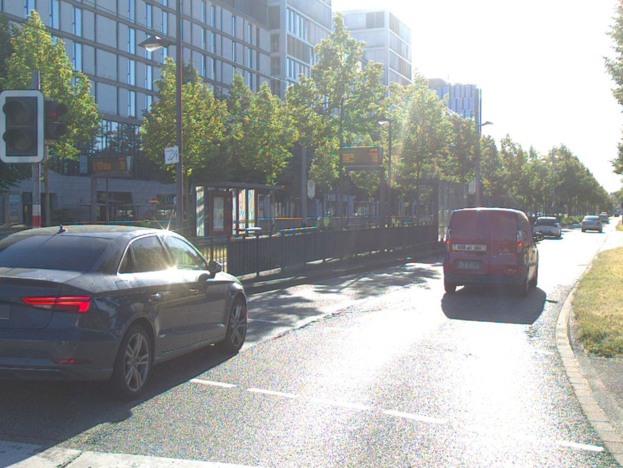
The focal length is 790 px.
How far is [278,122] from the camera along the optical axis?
47.4 meters

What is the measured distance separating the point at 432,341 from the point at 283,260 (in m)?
9.35

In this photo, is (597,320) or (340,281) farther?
(340,281)

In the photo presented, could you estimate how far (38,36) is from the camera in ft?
93.2

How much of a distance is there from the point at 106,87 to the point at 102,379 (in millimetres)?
70327

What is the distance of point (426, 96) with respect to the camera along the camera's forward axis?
33995 millimetres

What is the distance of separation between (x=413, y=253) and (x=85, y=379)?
986 inches

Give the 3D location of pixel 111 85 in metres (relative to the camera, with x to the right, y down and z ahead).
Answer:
(-18.65, -13.19, 73.66)

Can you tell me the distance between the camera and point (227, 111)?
229 feet

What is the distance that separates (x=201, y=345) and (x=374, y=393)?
1.97m

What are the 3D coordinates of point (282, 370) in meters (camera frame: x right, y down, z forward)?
(-0.29, 1.32, 8.09)

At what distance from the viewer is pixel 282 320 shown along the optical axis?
11951 mm

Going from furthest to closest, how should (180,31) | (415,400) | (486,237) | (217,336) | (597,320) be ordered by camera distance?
(486,237)
(180,31)
(597,320)
(217,336)
(415,400)

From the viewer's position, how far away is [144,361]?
22.3 feet

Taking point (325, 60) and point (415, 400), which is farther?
point (325, 60)

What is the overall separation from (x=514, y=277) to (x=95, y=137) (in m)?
20.2

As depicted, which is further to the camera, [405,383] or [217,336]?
[217,336]

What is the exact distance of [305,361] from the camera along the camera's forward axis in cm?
874

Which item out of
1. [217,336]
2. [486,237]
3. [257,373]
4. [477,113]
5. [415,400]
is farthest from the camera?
[477,113]

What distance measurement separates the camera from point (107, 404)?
20.0 ft

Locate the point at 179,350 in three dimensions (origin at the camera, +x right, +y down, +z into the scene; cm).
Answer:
(-126, 106, 758)

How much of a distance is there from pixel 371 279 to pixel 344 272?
142cm

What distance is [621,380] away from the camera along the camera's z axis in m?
7.93
